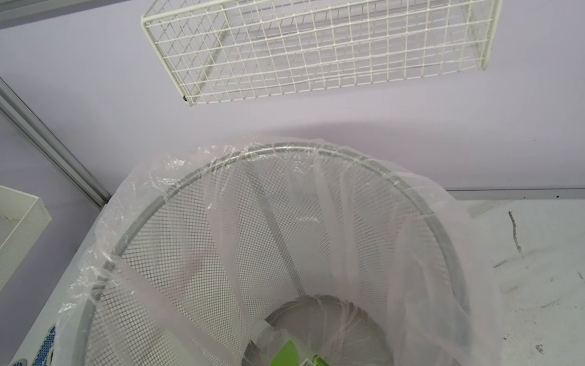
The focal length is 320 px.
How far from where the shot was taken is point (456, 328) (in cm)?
16.4

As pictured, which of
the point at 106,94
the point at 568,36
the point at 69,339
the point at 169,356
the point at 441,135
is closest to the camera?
the point at 69,339

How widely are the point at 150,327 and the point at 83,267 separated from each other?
0.077 m

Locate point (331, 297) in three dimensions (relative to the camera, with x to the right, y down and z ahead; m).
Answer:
(0.057, 0.160, 0.459)

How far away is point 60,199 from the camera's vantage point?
69.8 cm

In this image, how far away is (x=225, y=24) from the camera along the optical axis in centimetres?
39.7

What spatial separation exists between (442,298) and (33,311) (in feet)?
2.484

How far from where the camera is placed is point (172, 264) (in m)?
0.305

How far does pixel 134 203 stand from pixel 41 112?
0.518 m

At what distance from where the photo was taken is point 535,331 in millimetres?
393

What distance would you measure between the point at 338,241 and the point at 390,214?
0.341 ft

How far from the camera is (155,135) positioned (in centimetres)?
61.3

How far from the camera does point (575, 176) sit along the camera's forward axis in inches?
20.11

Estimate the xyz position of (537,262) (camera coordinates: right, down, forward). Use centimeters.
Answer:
(34.9, 10.7, 44.7)

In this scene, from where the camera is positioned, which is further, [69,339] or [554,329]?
[554,329]

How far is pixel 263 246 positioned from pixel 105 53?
1.249 feet

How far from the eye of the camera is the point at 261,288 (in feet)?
1.382

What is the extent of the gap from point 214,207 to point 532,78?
422mm

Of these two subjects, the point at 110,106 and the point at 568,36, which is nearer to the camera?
the point at 568,36

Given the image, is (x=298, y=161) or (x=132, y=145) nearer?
(x=298, y=161)

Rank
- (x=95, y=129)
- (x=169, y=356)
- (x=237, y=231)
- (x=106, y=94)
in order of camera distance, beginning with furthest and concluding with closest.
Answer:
(x=95, y=129)
(x=106, y=94)
(x=237, y=231)
(x=169, y=356)

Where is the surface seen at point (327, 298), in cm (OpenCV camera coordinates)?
(5.2, 16.3, 46.3)

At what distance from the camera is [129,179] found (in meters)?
0.281
